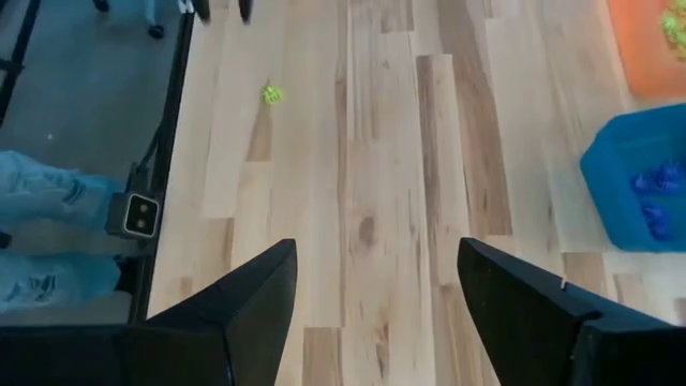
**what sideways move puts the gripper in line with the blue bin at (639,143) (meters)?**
Right by 0.294 meters.

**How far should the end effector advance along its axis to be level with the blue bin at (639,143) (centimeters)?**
~26.3 centimeters.

